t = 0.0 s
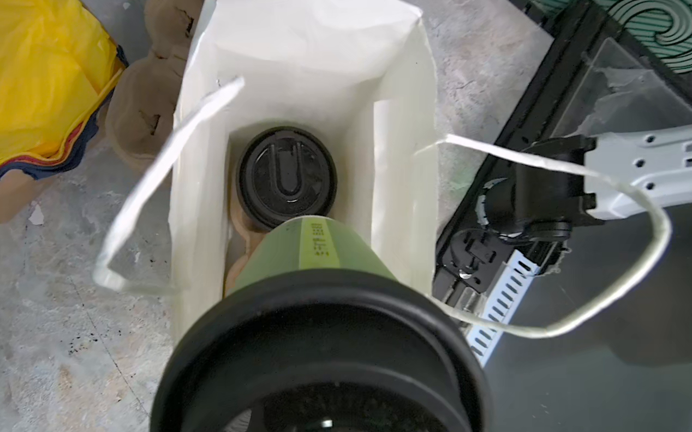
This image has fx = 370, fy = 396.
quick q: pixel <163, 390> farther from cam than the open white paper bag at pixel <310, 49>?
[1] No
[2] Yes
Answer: 1
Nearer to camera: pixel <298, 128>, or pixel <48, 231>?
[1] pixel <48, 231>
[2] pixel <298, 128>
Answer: 2
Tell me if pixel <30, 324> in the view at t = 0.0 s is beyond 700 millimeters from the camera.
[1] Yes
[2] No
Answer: 2
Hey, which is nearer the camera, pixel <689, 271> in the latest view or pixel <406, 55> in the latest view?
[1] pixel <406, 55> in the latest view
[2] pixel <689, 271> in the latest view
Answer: 1
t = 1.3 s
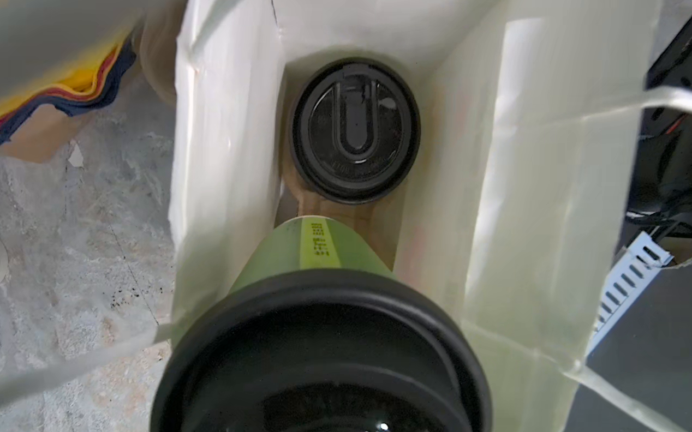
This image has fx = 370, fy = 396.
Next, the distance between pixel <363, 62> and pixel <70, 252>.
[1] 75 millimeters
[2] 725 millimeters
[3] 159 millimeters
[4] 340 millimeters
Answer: 4
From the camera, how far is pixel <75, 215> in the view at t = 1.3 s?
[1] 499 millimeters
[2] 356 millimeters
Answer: 2
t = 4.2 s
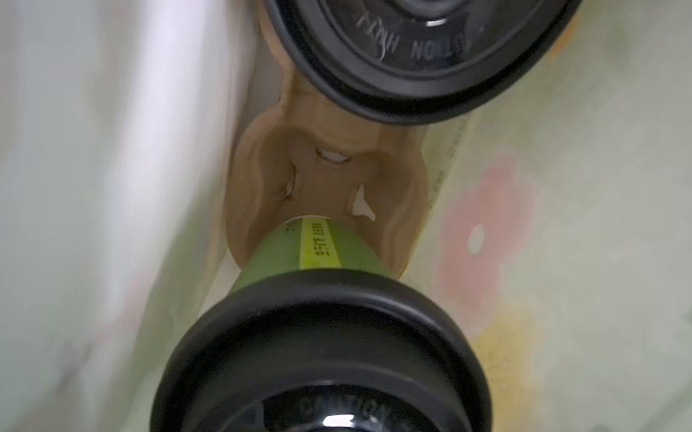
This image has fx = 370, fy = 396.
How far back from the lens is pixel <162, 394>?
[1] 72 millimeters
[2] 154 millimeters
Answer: 1
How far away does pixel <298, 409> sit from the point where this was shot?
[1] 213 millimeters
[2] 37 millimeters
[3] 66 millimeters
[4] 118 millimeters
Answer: 3
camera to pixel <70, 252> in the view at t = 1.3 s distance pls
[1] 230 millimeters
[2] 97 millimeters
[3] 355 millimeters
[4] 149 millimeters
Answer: 3
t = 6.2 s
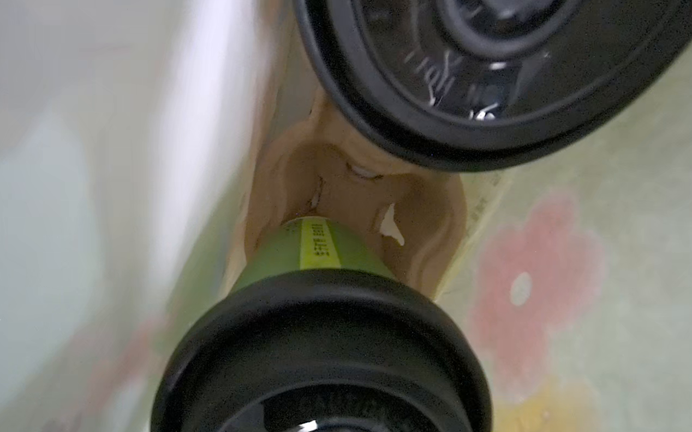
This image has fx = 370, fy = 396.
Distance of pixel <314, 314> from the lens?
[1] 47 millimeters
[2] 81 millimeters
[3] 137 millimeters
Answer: 2
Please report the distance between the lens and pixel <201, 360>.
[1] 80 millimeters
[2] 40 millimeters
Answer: 1
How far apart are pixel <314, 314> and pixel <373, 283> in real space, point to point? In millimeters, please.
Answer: 15 millimeters.
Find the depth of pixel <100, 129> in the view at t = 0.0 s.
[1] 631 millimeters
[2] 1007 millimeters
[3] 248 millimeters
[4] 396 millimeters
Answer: 4
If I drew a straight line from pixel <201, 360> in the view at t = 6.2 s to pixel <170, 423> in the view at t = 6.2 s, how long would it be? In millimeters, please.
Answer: 17 millimeters.
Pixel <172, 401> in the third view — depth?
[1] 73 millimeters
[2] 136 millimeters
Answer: 1
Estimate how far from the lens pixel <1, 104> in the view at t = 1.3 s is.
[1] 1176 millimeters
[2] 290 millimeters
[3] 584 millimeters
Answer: 2
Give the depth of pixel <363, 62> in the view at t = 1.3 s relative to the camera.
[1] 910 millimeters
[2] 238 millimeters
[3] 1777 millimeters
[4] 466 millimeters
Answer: 2
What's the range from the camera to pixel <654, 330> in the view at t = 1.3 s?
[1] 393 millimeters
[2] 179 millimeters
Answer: 1
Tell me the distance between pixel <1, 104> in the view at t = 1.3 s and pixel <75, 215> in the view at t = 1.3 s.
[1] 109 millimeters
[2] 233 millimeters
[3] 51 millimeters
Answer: 1
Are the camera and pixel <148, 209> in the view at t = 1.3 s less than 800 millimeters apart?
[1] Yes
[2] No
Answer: 1
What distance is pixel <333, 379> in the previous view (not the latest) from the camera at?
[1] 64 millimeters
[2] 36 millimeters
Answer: 1
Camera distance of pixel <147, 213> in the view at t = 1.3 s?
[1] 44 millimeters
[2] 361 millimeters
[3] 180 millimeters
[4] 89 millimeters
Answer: 2
